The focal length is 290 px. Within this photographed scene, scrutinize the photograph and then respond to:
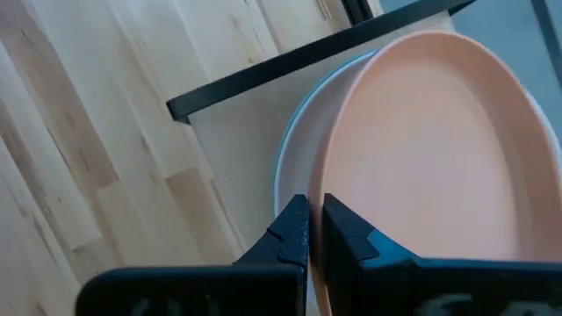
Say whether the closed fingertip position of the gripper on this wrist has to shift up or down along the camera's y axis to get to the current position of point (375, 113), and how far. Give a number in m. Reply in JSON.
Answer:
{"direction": "up", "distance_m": 0.041}

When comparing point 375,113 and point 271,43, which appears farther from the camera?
point 271,43

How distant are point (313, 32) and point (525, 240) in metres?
0.286

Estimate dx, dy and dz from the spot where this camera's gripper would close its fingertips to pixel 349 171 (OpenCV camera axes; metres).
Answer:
(0.020, -0.013, 0.024)

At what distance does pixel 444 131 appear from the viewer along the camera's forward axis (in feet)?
0.530

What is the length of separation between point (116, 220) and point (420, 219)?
12.38 inches

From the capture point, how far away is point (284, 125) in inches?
7.46

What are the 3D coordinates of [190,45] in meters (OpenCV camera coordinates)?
(-0.108, -0.130, 0.323)

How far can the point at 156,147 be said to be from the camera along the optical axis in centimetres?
32.2

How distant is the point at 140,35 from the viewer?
1.034 ft

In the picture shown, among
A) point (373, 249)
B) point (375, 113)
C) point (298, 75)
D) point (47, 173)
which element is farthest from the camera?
point (47, 173)

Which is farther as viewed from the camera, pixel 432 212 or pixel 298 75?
pixel 298 75

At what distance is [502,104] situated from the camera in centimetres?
17.1

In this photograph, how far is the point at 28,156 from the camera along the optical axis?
30.4cm

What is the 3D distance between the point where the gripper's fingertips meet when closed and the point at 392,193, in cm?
5.7

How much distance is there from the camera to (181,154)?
32.6cm

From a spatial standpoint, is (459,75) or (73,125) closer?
(459,75)

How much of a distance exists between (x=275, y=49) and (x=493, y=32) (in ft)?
4.809

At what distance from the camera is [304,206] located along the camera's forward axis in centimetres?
9.2

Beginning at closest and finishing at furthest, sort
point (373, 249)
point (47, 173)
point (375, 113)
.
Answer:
1. point (373, 249)
2. point (375, 113)
3. point (47, 173)

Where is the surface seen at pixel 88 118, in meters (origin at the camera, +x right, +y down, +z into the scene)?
(-0.218, -0.046, 0.311)

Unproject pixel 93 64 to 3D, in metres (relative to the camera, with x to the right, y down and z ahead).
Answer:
(-0.212, -0.104, 0.310)

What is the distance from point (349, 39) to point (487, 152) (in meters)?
0.110

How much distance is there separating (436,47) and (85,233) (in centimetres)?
37.4

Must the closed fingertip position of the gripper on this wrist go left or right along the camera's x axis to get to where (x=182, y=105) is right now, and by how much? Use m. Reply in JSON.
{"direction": "left", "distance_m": 0.065}

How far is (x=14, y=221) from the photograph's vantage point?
0.305m

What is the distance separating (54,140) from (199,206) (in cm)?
17.2
